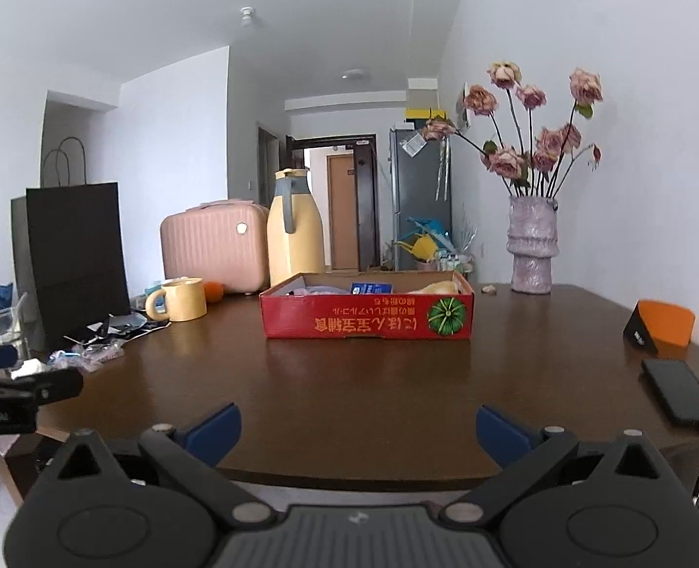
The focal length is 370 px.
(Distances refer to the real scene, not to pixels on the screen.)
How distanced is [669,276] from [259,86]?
4162 millimetres

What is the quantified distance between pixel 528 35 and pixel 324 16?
82.94 inches

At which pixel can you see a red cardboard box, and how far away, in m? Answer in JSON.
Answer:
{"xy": [365, 315], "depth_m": 0.551}

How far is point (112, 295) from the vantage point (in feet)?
2.28

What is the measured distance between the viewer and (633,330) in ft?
1.53

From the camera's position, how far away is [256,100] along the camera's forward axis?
358.8 centimetres

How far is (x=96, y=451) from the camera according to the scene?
66mm

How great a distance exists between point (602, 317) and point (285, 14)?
309.6cm

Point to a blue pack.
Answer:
[370,288]

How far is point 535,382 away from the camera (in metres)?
0.37

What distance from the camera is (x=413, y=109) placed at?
3.40 meters

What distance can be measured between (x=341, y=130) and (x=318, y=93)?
26.22 inches

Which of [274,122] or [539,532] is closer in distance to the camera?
[539,532]

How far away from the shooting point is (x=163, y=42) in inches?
95.00

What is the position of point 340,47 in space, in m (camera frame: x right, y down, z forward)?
(-0.106, -2.381, 3.075)

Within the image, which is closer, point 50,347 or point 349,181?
point 50,347

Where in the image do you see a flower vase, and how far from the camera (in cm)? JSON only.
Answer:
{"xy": [531, 252], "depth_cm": 80.2}

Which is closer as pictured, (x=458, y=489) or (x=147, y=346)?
(x=458, y=489)

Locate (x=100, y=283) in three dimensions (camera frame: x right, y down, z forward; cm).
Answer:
(-54.7, -1.5, 66.2)

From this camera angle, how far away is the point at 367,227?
5.17 meters
